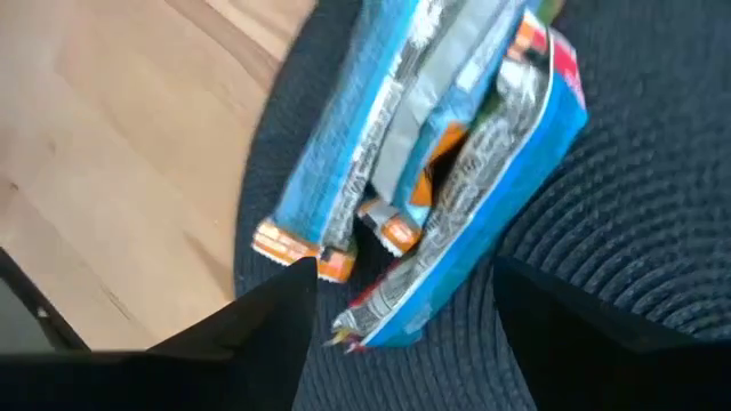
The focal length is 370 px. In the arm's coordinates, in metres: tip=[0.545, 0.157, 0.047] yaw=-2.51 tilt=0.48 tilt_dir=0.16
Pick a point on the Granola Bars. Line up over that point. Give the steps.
Granola Bars: pixel (459, 196)
Going straight down, the gripper lands at: (422, 257)
Error right in the picture ≈ 0.011 m
Error up in the picture ≈ 0.020 m
Picture right, in the arm's axes = (cos(yaw), sin(yaw)) = (cos(-2.51), sin(-2.51)) = (-0.807, -0.590)
Picture up, in the arm's axes = (-sin(yaw), cos(yaw)) = (0.590, -0.807)
Move = error right × picture right + error up × picture up = 0.011 × (-0.807, -0.590) + 0.020 × (0.590, -0.807) = (0.003, -0.023) m
New position = tip + move = (0.545, 0.157) + (0.003, -0.023) = (0.548, 0.134) m
Distance to move = √(0.003² + (-0.023)²) = 0.023 m
Lined up before moving (within 0.02 m)? 0.023 ≥ 0.02, so no
